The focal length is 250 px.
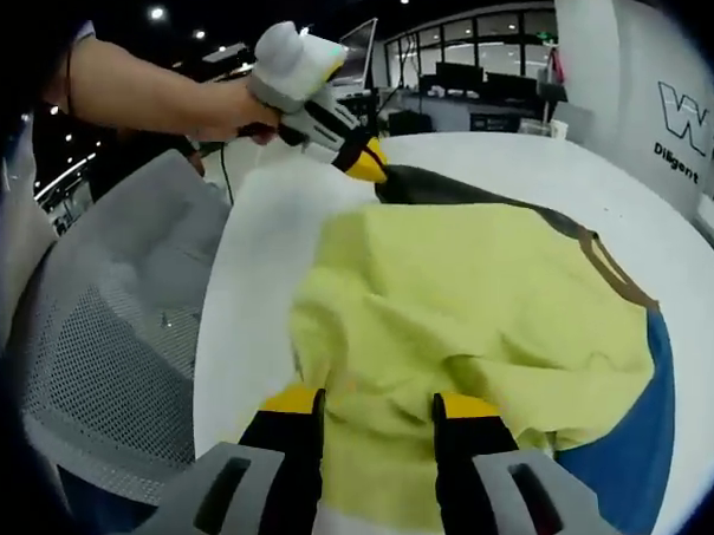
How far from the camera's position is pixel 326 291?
15.4 centimetres

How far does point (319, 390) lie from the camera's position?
0.103m

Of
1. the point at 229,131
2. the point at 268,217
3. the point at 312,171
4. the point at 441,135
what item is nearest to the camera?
the point at 229,131

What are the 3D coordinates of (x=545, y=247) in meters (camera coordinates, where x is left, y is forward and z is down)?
(-0.187, 0.199, -0.022)

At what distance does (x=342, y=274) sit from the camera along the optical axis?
0.184 metres

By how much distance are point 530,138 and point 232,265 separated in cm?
89.5

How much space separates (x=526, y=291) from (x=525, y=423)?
118 millimetres

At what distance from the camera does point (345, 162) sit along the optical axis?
236 mm

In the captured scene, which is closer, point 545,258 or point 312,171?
point 545,258

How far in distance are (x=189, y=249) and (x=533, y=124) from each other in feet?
8.492

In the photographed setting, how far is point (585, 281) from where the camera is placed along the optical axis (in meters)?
0.161

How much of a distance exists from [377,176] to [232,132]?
17.0cm

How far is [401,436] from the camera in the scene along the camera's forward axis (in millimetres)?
109

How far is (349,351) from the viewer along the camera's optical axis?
0.421 ft

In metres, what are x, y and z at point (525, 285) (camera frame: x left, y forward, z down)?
(-0.136, 0.170, 0.013)

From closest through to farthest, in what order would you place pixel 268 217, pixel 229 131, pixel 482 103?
pixel 229 131 < pixel 268 217 < pixel 482 103

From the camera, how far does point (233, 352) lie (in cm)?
17.5

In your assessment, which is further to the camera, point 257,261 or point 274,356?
point 257,261

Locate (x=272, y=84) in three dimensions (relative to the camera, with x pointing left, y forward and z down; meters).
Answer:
(0.075, 0.163, -0.157)

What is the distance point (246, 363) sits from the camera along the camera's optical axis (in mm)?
166

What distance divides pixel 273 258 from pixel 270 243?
0.032m

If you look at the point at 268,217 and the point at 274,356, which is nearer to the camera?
the point at 274,356

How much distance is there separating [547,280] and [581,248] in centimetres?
9.0
